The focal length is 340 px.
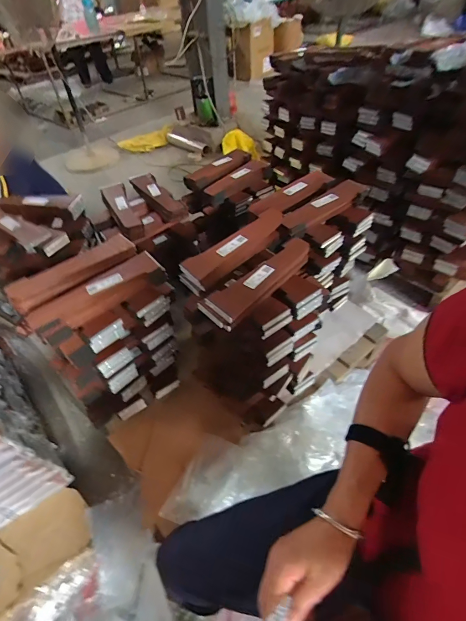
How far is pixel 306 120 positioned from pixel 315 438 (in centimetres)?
117.8

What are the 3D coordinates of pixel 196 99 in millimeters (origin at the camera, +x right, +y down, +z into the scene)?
(-224, -1308, 2087)

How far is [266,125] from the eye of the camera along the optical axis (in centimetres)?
153.9

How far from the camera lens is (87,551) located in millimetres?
842

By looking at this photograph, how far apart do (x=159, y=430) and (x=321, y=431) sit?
0.47 meters

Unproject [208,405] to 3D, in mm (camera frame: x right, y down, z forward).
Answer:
(-75, 292, 1039)

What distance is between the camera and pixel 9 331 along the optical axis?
133.4 cm

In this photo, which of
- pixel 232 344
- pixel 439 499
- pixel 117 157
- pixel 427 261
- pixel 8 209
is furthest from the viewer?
pixel 117 157

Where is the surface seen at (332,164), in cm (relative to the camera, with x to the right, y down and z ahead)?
(40.4, -59.1, 136.7)

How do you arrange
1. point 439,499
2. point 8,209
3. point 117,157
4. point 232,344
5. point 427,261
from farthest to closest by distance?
point 117,157 → point 427,261 → point 8,209 → point 232,344 → point 439,499

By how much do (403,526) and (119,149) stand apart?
95.12 inches

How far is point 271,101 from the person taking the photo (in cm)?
145.2

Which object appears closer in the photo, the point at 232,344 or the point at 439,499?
the point at 439,499

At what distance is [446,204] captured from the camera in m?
1.11

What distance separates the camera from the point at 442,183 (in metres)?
1.09

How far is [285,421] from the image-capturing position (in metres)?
0.97

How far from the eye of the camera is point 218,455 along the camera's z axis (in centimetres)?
91.3

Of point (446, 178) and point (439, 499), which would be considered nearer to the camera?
point (439, 499)

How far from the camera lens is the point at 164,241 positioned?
1136mm

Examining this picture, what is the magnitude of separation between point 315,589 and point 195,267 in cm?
60.9

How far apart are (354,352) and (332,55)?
104.0cm

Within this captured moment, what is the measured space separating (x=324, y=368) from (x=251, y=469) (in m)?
0.40

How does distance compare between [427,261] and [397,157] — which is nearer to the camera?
[397,157]
